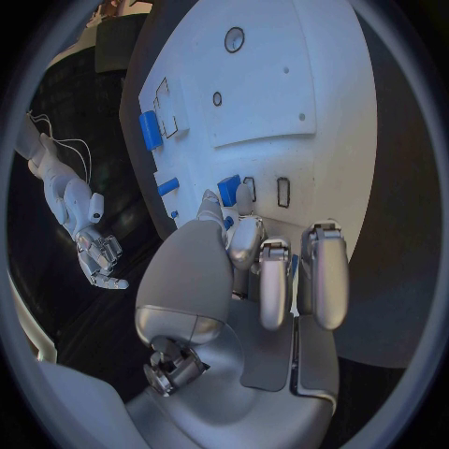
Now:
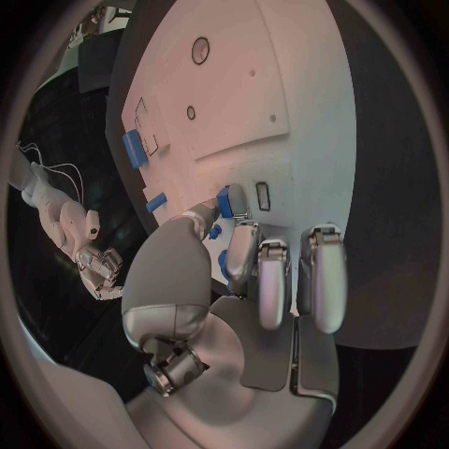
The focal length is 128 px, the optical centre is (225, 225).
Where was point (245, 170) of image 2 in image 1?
[268, 164]
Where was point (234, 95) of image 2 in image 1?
[265, 88]
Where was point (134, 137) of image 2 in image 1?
[151, 118]
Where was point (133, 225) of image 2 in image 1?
[138, 210]
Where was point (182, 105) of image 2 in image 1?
[209, 90]
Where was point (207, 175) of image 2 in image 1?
[226, 164]
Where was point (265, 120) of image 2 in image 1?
[294, 117]
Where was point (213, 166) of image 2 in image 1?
[234, 155]
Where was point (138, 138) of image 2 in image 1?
[155, 120]
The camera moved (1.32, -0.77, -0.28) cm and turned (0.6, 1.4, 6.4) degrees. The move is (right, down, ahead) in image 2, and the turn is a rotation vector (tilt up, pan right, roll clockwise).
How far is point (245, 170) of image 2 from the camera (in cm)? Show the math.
Same point in image 1: (268, 164)
Lens distortion: too large to triangulate
Depth: about 11.3 cm
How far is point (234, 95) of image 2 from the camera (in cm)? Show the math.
Same point in image 1: (265, 88)
Lens distortion: too large to triangulate
Depth: about 8.2 cm
